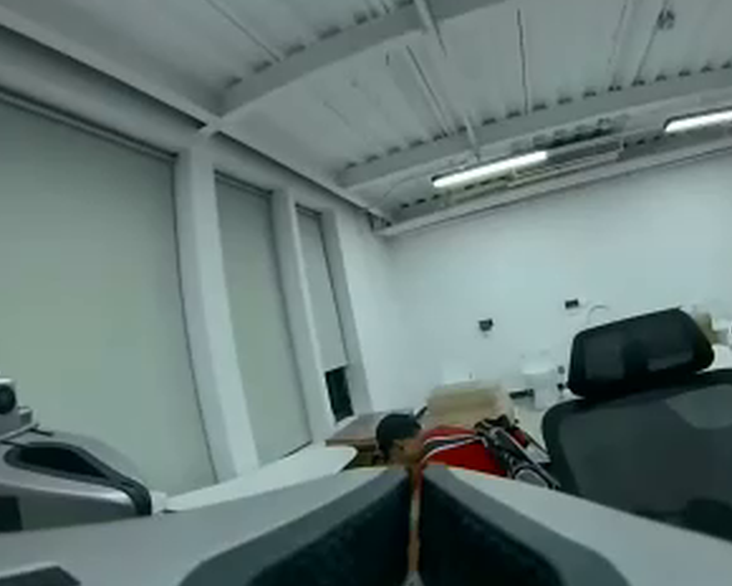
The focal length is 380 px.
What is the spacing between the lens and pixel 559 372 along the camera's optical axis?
3914 millimetres

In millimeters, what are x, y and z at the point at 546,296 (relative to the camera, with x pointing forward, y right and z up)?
(4150, 2099, -54)

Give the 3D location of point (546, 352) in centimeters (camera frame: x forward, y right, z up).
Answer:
(411.7, 208.5, -71.1)

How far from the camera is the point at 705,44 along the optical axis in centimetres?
200.5

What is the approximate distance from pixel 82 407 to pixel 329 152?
2804mm

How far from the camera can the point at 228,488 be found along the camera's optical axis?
187.5 cm

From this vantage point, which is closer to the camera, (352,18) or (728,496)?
(728,496)

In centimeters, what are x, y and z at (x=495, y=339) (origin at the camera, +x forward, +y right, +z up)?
(437.7, 154.1, -57.0)

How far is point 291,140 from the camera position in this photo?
10.250ft

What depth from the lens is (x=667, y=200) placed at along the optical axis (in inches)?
141.34

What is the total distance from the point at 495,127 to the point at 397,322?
2633 millimetres

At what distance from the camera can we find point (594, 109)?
9.351 feet

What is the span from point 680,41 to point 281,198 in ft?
11.723

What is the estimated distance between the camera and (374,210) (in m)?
4.420

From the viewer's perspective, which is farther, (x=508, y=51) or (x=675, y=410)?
(x=508, y=51)

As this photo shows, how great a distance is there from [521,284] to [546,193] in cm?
115.2

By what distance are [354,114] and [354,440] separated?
243.2 cm

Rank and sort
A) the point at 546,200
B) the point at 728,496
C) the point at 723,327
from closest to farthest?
the point at 728,496
the point at 723,327
the point at 546,200

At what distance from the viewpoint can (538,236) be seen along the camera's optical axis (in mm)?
4201

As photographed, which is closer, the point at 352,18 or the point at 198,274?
the point at 352,18

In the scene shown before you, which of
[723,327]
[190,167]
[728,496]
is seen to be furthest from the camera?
[723,327]

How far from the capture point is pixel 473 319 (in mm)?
4491

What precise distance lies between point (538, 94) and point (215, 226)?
2.777m
